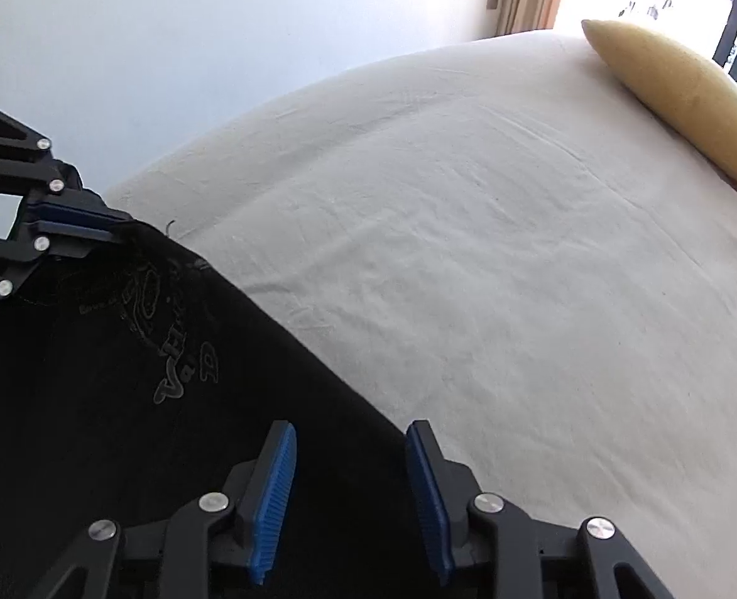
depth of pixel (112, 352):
18cm.
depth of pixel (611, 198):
28cm.
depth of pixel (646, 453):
17cm.
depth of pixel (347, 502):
14cm.
